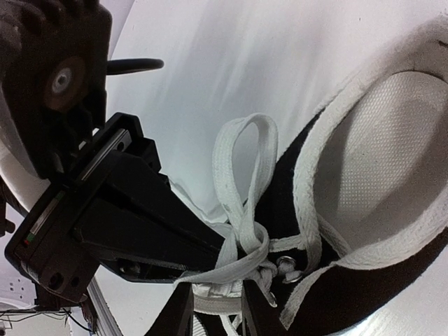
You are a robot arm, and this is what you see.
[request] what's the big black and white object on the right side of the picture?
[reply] It's a black shoe with a white lining.
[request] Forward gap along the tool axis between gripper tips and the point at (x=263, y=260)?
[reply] Projected onto the approach axis, the distance from the fingertips to the point at (x=263, y=260) comes to 0.5 centimeters.
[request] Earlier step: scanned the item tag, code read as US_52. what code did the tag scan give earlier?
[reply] The tag scan gave the code US_52.
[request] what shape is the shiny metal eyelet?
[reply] a round ring
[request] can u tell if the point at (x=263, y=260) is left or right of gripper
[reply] Relative to the end effector, the point at (x=263, y=260) falls on the right.
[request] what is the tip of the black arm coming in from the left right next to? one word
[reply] Shoelace
